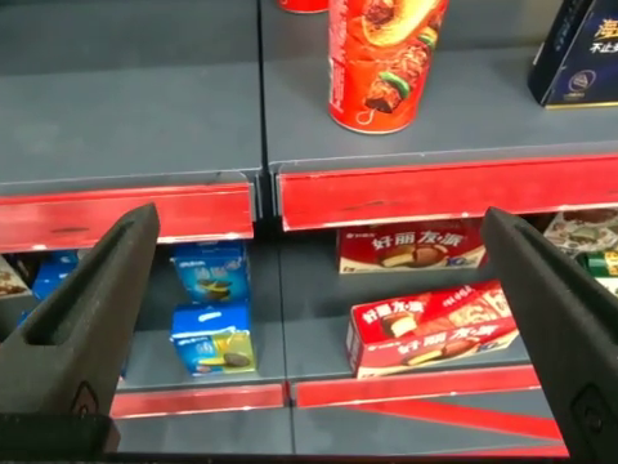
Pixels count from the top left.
Pixel column 585, row 230 vs pixel column 554, row 34, which is nearer the lens?
pixel column 554, row 34
Where along the depth axis is pixel column 376, row 322, counting from the camera? (in millimetres)
535
In this picture, how far from the camera is pixel column 68, row 132? (in millimetres)
313
the camera and pixel column 254, row 353 more than 300 millimeters apart?
Yes.
